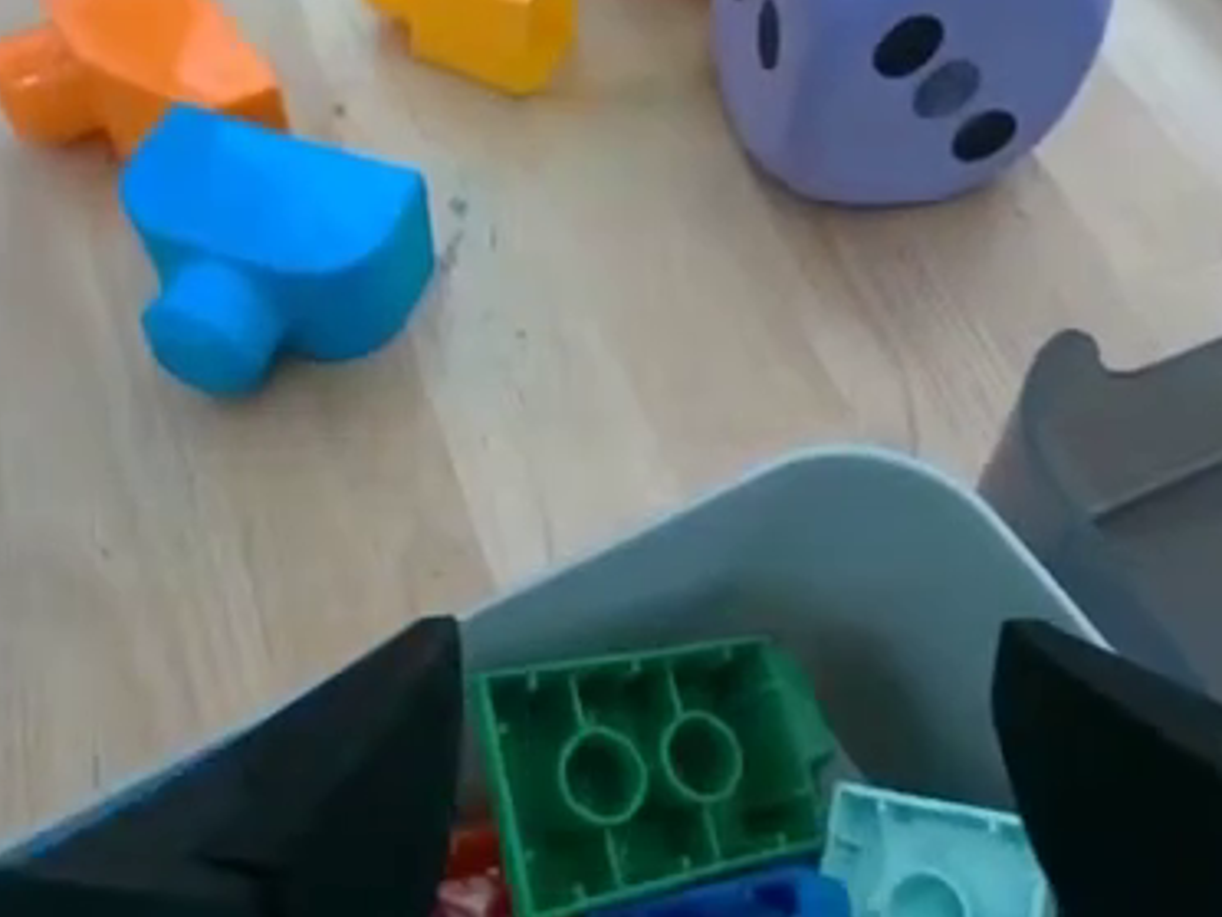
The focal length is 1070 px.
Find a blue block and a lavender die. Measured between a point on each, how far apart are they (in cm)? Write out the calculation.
Blue block: at (274, 238), depth ≈ 22.4 cm
Lavender die: at (911, 27), depth ≈ 23.6 cm
Offset in the image plane ≈ 14.6 cm
Depth offset = 23.6 - 22.4 = 1.2 cm
Distance = √(offset in the image plane² + depth offset²) = √(14.6² + 1.2²) = 14.6 cm
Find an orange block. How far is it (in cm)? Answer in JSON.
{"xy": [113, 50], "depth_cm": 25.2}
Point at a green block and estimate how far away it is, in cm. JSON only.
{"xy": [638, 770], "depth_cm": 14.3}
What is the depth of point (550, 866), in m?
0.136
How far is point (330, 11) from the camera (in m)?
0.310
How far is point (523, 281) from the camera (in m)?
0.264
